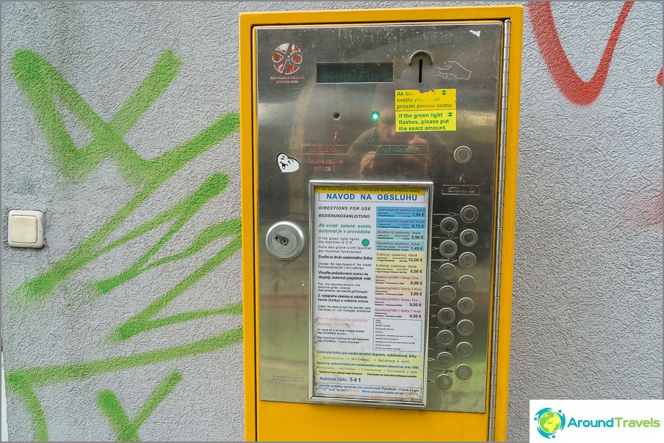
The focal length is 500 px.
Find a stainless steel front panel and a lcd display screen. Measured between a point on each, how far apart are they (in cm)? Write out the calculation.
Stainless steel front panel: at (380, 153), depth ≈ 71.9 cm
Lcd display screen: at (355, 72), depth ≈ 71.8 cm
Difference across the image ≈ 12.1 cm
Depth difference = 71.9 - 71.8 = 0.1 cm
Distance = √(difference across the image² + depth difference²) = √(12.1² + 0.1²) = 12.1 cm
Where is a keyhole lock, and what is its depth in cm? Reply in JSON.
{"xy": [284, 240], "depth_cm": 74.3}
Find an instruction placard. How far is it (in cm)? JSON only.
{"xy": [370, 292], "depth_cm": 74.2}
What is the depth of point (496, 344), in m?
0.739
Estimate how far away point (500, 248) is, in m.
0.721
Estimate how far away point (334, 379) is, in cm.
76.2
